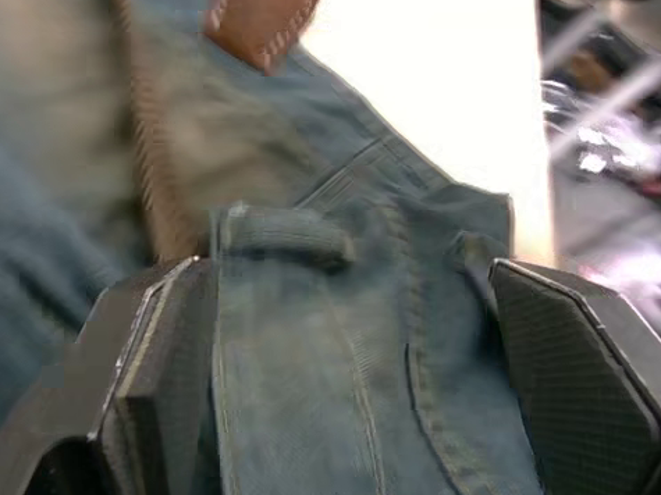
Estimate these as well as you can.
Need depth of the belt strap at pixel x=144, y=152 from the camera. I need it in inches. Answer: Approximately 8.2 inches.
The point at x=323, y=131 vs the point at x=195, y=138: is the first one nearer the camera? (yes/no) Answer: No.
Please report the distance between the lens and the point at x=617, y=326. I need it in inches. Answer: Approximately 2.8 inches.
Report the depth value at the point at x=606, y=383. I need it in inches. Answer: Approximately 2.6 inches.
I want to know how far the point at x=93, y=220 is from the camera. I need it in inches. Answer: Approximately 7.1 inches.
